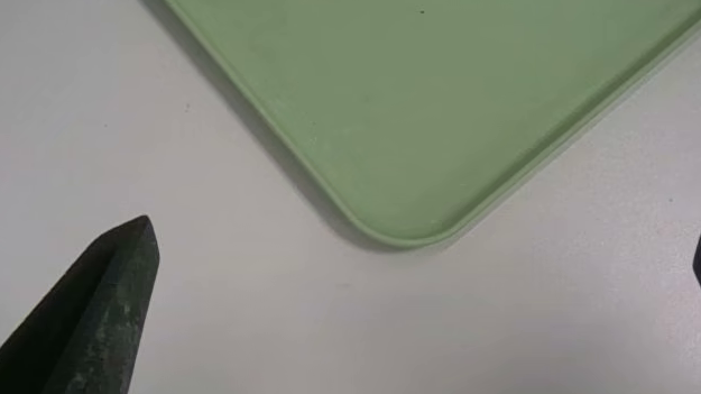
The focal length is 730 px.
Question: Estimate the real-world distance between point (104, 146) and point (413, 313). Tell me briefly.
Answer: A string stretched from point (104, 146) to point (413, 313) would measure 15.3 cm.

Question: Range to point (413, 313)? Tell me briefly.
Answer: Along the camera's viewing axis, point (413, 313) is 30.9 cm out.

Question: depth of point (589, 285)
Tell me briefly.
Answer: The distance between the lens and point (589, 285) is 31.3 cm.

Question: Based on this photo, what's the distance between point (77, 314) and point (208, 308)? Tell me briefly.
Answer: In the real scene, point (77, 314) and point (208, 308) are separated by 21.3 cm, point to point.

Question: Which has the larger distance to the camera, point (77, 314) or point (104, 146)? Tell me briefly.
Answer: Depth comparison of point (77, 314) and point (104, 146): the farther is point (104, 146).

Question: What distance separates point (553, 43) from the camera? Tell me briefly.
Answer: Relative to the camera, point (553, 43) sits at a depth of 33.5 cm.

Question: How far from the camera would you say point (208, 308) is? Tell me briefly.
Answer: Looking through the camera, point (208, 308) is about 30.8 cm away.

